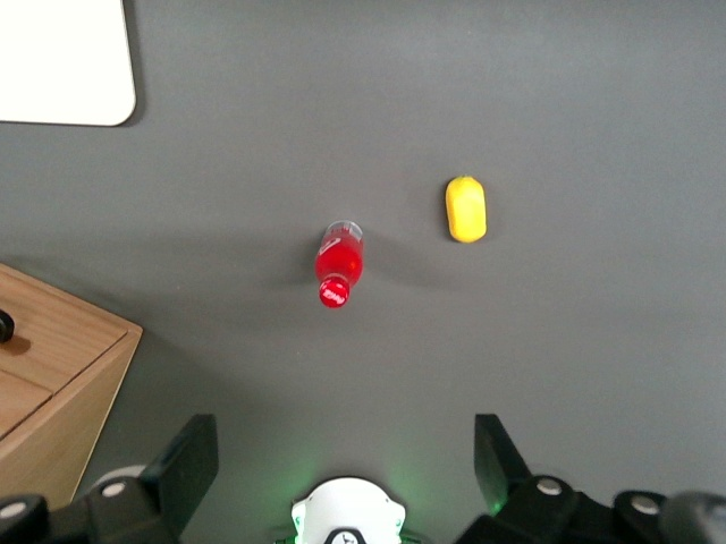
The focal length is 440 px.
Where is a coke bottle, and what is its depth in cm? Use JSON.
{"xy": [338, 261], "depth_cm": 44.8}
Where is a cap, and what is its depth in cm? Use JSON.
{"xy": [334, 288], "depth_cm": 40.2}
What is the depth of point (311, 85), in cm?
50.9
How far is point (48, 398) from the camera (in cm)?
44.4
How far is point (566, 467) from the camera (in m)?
0.714
